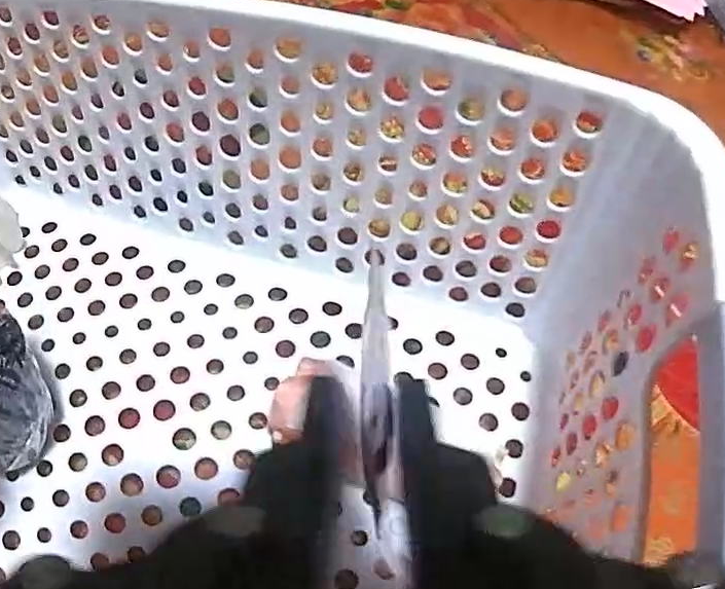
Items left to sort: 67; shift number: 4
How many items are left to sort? There are 67 items left to sort.
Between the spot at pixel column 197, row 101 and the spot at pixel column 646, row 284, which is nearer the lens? The spot at pixel column 646, row 284.
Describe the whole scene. A dark two-fingered gripper reaches into a white plastic basket full of holes, with a thin, pale object between its fingers. A dark, shiny item sits at the left edge. The basket rests on a colorful, mostly orange and red surface.
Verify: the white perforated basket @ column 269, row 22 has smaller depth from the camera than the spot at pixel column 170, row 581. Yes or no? No.
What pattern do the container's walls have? The walls are covered with rows of small round holes.
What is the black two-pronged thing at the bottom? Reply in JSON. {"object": "gripper"}
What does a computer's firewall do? Filters network traffic
